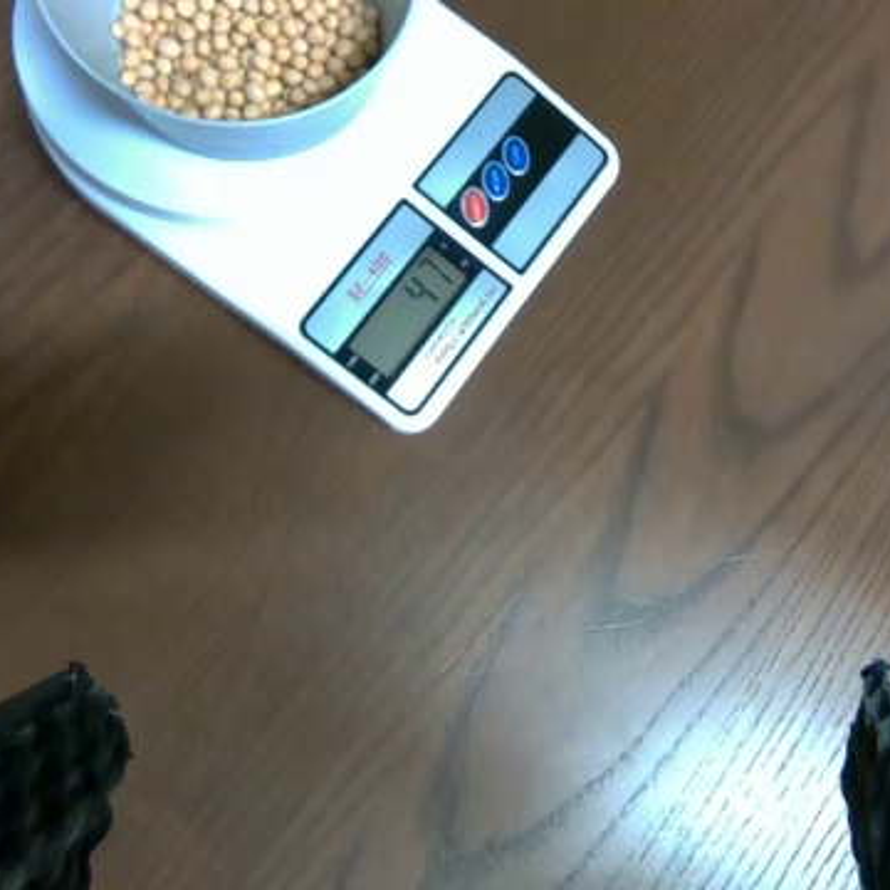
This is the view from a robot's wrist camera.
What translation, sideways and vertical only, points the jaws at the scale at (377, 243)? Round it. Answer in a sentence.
I'd say 4 cm to the left and 1 cm up.
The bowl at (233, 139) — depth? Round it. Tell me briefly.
26 cm or so.
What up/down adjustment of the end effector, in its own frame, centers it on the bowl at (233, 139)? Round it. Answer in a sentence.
The gripper's vertical error to the bowl at (233, 139), expressed in its own frame, is 5 cm up.
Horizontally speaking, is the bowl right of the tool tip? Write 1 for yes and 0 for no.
0
